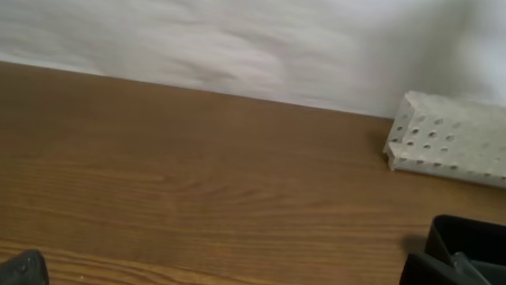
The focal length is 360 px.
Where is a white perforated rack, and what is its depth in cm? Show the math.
Pixel: (461, 139)
Opposite edges: (468, 180), (481, 105)
Apparent size = √((481 − 468)² + (180 − 105)²) = 76 px
Actual size ≈ 9.9 cm
Depth = focal length × actual size / apparent size = 360 × 9.9 / 76 = 46.9 cm
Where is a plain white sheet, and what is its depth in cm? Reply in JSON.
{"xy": [334, 23], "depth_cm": 56.6}
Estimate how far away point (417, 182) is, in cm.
46.7
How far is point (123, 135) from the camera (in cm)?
48.2
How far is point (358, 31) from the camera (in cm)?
57.0
